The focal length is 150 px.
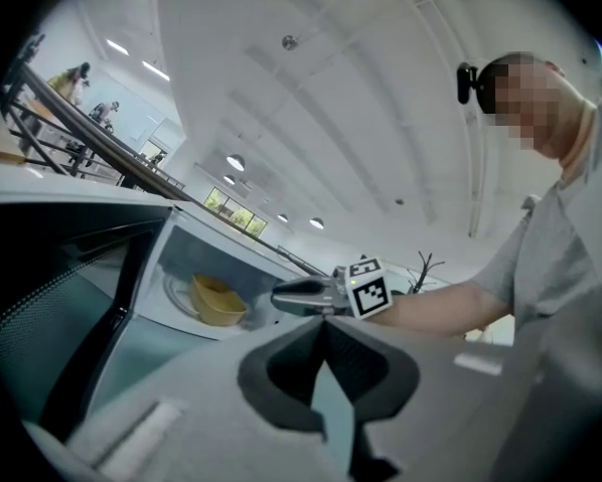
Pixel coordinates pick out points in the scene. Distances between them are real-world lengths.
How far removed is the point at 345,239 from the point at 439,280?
3.18m

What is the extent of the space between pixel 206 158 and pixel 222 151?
94.9 cm

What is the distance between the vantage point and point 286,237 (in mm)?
7431

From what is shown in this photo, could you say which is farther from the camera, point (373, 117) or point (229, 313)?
point (373, 117)

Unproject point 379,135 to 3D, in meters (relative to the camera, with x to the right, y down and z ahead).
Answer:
(1.463, -2.054, 2.343)

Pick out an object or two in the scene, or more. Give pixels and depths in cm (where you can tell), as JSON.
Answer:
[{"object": "container", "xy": [216, 301]}, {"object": "round turntable plate", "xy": [179, 288], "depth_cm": 33.3}]

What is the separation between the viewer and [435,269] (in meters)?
2.82

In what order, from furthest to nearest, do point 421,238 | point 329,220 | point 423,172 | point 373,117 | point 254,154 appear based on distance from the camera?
point 329,220 → point 254,154 → point 421,238 → point 423,172 → point 373,117

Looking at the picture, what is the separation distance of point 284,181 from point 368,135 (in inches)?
137.35

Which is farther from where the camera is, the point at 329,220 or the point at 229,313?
the point at 329,220

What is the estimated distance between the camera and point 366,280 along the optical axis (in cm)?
20.3

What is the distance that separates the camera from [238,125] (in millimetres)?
3659

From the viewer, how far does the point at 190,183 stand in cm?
531.8

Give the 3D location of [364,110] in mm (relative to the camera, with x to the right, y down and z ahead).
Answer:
(1091, -2352, 2057)

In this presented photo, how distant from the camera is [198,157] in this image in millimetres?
4704

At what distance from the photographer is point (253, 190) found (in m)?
6.33

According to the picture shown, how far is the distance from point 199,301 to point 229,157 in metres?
4.00

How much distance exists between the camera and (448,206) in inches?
99.51
